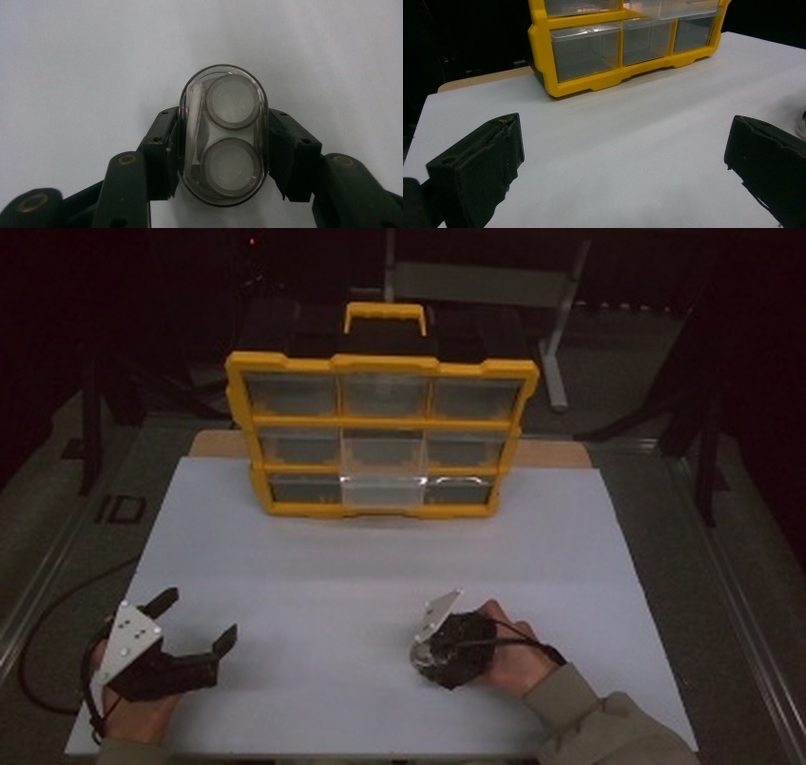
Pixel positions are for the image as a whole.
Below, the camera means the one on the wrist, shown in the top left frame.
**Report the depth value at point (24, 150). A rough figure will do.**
Around 11 cm.

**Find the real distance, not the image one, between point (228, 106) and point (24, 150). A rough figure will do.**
11 cm or so.

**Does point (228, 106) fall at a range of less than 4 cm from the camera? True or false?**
false

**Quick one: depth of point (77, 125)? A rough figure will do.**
I'd estimate 11 cm.

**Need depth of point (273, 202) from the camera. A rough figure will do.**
Depth: 11 cm.

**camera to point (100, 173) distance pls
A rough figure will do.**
Around 11 cm.

